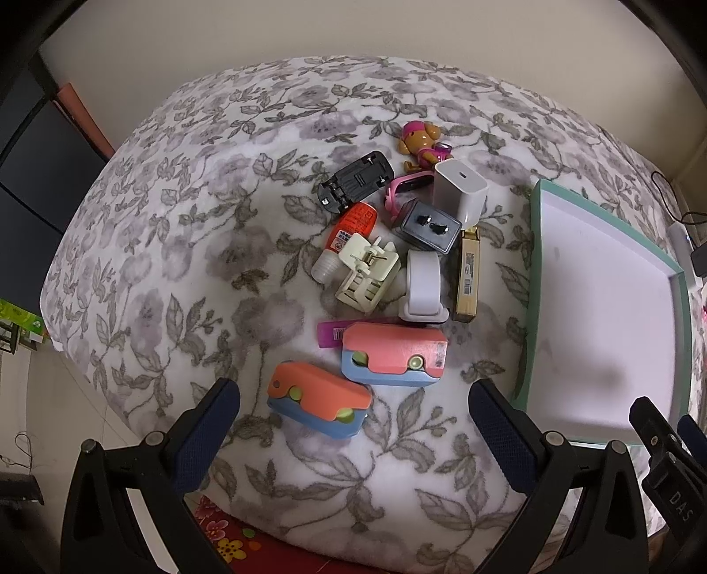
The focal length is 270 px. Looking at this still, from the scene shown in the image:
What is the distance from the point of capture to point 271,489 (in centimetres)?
17.1

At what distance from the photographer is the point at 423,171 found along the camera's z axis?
0.24 meters

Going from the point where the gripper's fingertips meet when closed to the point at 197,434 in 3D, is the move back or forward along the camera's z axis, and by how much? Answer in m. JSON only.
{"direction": "back", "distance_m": 0.061}

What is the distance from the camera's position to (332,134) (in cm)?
28.5

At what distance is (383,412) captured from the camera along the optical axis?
186mm

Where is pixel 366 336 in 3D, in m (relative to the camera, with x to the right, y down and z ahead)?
(0.009, 0.022, 0.176)

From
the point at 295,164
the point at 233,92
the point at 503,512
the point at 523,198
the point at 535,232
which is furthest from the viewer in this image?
the point at 233,92

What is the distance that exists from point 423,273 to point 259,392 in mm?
152

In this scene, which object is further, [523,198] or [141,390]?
[523,198]

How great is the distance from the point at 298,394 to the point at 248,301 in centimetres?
9.6

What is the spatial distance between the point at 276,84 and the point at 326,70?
9.4cm

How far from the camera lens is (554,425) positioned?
162 mm

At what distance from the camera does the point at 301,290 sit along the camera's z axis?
22.3 centimetres

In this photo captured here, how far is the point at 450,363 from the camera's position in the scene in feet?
0.63

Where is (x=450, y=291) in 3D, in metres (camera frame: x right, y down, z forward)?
(0.080, -0.009, 0.211)

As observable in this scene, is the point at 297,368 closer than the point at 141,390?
Yes

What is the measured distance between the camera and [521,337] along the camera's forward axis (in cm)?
19.2

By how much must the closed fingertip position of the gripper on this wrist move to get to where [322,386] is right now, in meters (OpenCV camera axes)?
(-0.020, 0.021, 0.044)

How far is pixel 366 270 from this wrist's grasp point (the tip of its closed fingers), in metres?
0.07

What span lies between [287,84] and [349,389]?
486mm

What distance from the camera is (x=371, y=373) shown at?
17.8 centimetres

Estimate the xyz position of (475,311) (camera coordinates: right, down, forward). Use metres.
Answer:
(0.089, 0.006, 0.183)

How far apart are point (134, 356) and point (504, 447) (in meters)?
0.32

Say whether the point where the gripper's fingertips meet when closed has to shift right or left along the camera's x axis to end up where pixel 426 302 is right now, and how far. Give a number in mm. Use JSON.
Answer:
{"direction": "right", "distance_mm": 45}

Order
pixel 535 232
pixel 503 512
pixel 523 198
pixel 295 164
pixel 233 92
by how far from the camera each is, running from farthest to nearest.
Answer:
pixel 233 92, pixel 295 164, pixel 523 198, pixel 535 232, pixel 503 512

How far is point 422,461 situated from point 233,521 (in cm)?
16.9

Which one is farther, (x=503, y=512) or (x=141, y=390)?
(x=141, y=390)
